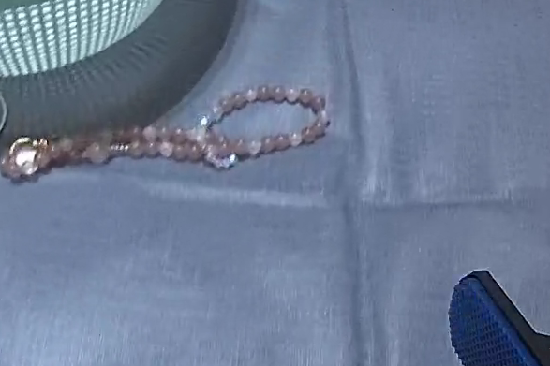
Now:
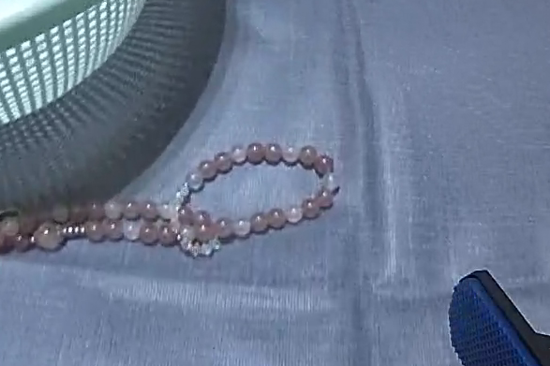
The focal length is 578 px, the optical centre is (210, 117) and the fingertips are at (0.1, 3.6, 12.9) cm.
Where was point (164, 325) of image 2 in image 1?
[194, 217]
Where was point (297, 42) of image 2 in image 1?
[297, 14]
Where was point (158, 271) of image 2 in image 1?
[188, 179]
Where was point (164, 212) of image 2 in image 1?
[192, 135]
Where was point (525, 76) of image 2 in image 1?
[483, 46]
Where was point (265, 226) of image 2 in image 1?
[272, 147]
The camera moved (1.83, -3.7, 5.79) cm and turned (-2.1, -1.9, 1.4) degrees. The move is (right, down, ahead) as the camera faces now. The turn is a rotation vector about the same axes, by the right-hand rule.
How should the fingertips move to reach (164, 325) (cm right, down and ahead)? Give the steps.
Match in image 1: (194, 217)
Lens distortion: small
Without the rotation = (194, 217) rotated by (2.1, 1.9, -1.4) degrees = (215, 195)
Shift in y = 195 − 325 = -130 px
Pixels from centre = 195 − 117 = 78 px
Depth = (focal length × move down − pixels from centre × move ahead) ÷ shift = (578 × (-3.7) − 78 × 5.79) ÷ (-130) = (-2138.6 − 451.62) ÷ (-130) = -2590.22 ÷ (-130) = 19.9 cm
Right of the camera ≈ -1.7 cm
Down from the camera ≈ 7.5 cm
Offset = (right, down, depth) − fingertips = (-1.7, 7.5, 19.9) − (0.1, 3.6, 12.9) = (-1.8, 3.9, 7.0) cm
Between the fingers? no
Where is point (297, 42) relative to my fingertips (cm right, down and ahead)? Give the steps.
Match in image 1: (297, 14)
Lens distortion: small
Without the rotation = (297, 14) rotated by (2.1, 1.9, -1.4) degrees = (315, -11)
Shift in y = -11 − 42 = -53 px
Pixels from centre = -11 − 117 = -128 px
Depth = (focal length × move down − pixels from centre × move ahead) ÷ shift = (578 × (-3.7) − (-128) × 5.79) ÷ (-53) = (-2138.6 − (-741.12)) ÷ (-53) = -1397.48 ÷ (-53) = 26.4 cm
Right of the camera = (x − centre x) × depth ÷ focal length = (297 − 210) × 26.4 ÷ 578 = 4.0 cm
Down from the camera = (y − centre y) × depth ÷ focal length = (42 − 117) × 26.4 ÷ 578 = -3.4 cm
Offset = (right, down, depth) − fingertips = (4.0, -3.4, 26.4) − (0.1, 3.6, 12.9) = (3.9, -7.0, 13.5) cm
Between the fingers? no
